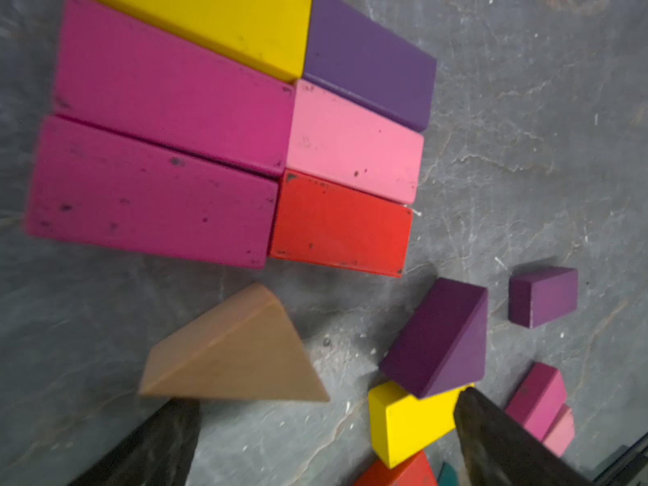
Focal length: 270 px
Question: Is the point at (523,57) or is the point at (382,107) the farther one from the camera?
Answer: The point at (523,57)

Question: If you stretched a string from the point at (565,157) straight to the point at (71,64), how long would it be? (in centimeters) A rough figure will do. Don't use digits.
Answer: Twenty-eight centimetres

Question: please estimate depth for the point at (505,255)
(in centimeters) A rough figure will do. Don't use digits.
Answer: Eighteen centimetres

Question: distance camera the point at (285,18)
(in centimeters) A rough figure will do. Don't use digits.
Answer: Nine centimetres

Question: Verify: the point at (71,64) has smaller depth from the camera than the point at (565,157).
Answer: Yes

